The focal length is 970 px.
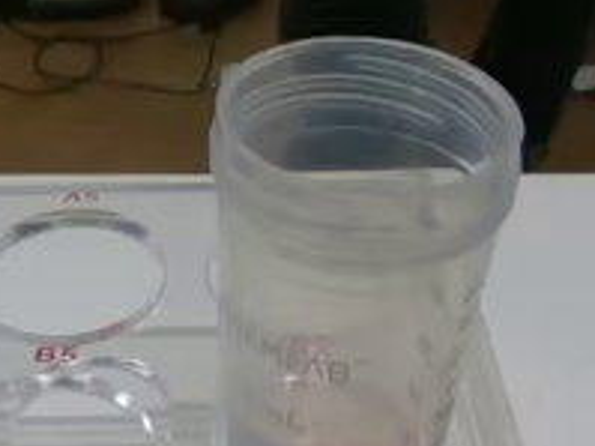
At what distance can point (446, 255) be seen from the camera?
89mm

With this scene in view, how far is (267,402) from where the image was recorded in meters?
0.101

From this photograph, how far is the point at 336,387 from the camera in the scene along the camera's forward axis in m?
0.099

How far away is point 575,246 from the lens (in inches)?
10.23

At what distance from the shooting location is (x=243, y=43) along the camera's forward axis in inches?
69.62

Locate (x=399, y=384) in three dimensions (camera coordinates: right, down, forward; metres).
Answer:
(0.010, 0.017, 0.101)

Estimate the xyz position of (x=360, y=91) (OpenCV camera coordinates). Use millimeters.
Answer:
(6, -13, 96)

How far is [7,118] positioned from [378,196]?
1.553 metres

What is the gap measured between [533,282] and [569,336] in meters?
0.019

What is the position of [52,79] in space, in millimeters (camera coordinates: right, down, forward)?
(-424, -246, 1646)

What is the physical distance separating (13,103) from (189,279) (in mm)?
1430

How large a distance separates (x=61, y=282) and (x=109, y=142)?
130.7cm

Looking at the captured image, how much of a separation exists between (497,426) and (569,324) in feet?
0.155

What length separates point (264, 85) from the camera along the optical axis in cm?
9.4

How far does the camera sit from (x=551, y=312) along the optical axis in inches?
9.49

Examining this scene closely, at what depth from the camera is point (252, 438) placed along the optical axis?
0.106m

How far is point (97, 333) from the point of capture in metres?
0.223
